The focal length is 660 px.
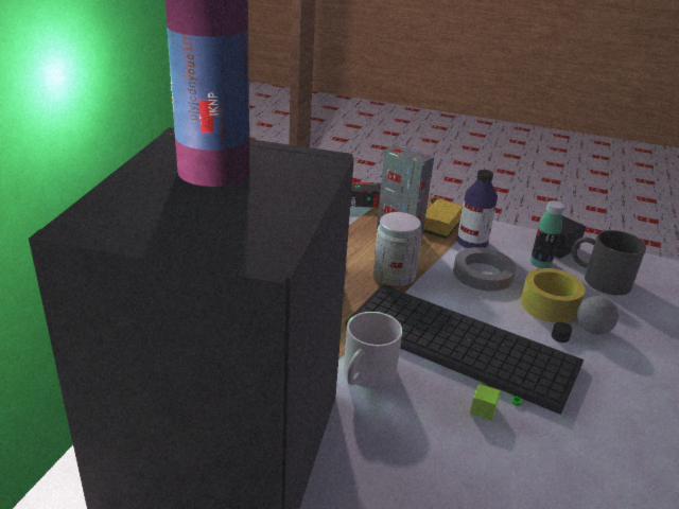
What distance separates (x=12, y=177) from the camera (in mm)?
1037

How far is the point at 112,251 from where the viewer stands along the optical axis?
562mm

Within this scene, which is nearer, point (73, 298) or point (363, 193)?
point (73, 298)

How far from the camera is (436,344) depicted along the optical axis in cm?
104.7

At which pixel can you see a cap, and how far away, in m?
(561, 332), 1.090 m

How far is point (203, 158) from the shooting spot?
0.662 meters

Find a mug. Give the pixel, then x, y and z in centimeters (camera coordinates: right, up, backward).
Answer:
(610, 263), at (49.0, -1.6, -120.3)

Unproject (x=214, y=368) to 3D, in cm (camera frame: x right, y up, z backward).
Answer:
(-11.3, -10.3, -60.2)

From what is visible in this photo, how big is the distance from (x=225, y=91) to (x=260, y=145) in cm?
14.6

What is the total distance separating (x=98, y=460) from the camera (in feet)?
2.331

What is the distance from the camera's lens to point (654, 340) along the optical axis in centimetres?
111.9

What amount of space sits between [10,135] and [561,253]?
1.011 metres

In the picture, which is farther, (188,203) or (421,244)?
(421,244)

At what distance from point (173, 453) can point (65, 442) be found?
0.777 metres

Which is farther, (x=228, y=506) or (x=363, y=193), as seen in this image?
(x=363, y=193)

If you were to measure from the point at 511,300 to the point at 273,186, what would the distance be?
651mm

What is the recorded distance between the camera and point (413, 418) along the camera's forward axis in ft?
3.063

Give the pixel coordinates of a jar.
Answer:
[397, 249]

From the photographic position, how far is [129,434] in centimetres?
67.6

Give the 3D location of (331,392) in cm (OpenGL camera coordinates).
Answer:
(-1.1, -18.9, -90.6)

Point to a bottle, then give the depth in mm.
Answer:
(477, 212), 1294 mm
